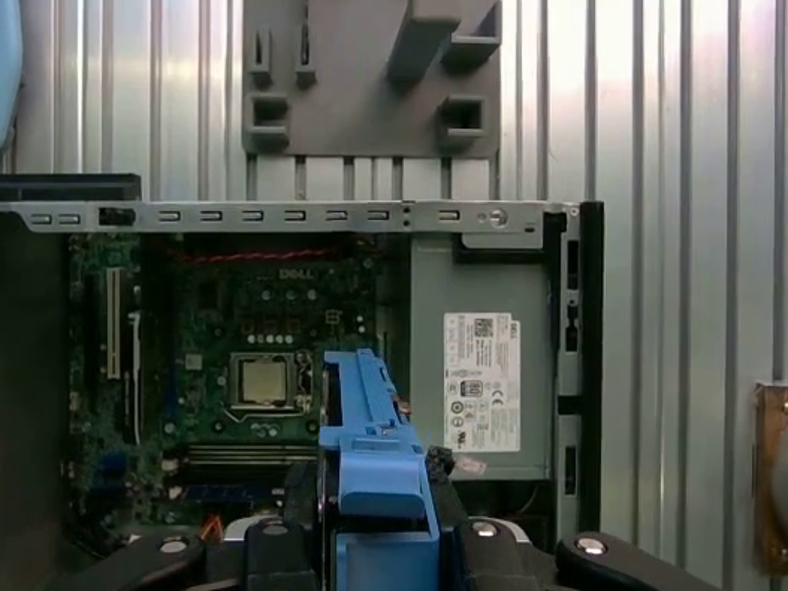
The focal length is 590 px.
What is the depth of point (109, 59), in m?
0.482
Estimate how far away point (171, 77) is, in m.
0.482
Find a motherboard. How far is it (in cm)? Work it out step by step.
Location: (201, 337)
Edges: (221, 528), (223, 242)
Size in the image = √((223 − 221)² + (528 − 242)²) = 286 px
True size ≈ 21.6 cm
Distance = focal length × true size / size in the image = 590 × 21.6 / 286 = 44.6 cm
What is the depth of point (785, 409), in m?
0.475
